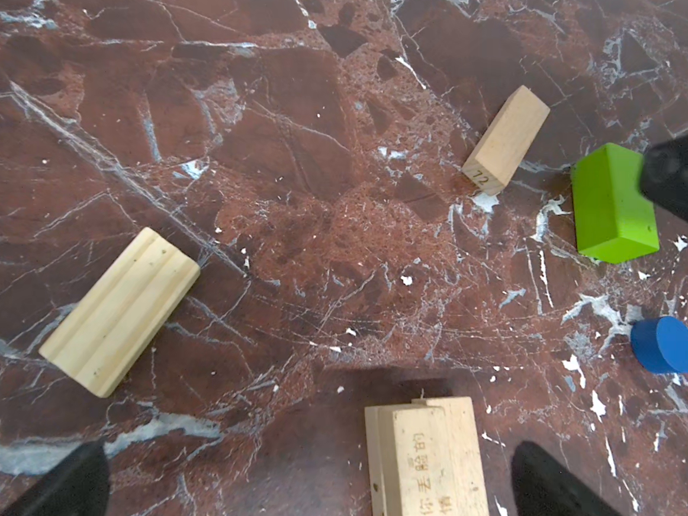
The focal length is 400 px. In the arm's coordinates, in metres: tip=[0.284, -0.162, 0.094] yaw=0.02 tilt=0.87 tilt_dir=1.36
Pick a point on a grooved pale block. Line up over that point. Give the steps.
Grooved pale block: pixel (105, 334)
Where the gripper would land: (257, 442)
Gap right in the image ≈ -0.064 m
Gap up in the image ≈ 0.038 m
Image right, in the arm's axes = (cos(yaw), sin(yaw)) = (cos(0.02), sin(0.02)) = (1.000, 0.020)
Image up, in the arm's axes = (-sin(yaw), cos(yaw)) = (-0.020, 1.000)
Move = gap right × image right + gap up × image up = -0.064 × (1.000, 0.020) + 0.038 × (-0.020, 1.000) = (-0.065, 0.037) m
Target = tip + move = (0.284, -0.162) + (-0.065, 0.037) = (0.219, -0.125) m
Length of the move = √((-0.065)² + 0.037²) = 0.075 m
Already lined up (within 0.02 m)? 0.075 ≥ 0.02, so no
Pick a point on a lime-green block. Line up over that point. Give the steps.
Lime-green block: pixel (614, 213)
Where the gripper would land: (257, 442)
Gap right in the image ≈ 0.200 m
Gap up in the image ≈ 0.111 m
Image right, in the arm's axes = (cos(yaw), sin(yaw)) = (cos(0.02), sin(0.02)) = (1.000, 0.020)
Image up, in the arm's axes = (-sin(yaw), cos(yaw)) = (-0.020, 1.000)
Move = gap right × image right + gap up × image up = 0.200 × (1.000, 0.020) + 0.111 × (-0.020, 1.000) = (0.198, 0.115) m
Target = tip + move = (0.284, -0.162) + (0.198, 0.115) = (0.482, -0.047) m
Length of the move = √(0.198² + 0.115²) = 0.229 m
Already lined up (within 0.02 m)? 0.229 ≥ 0.02, so no
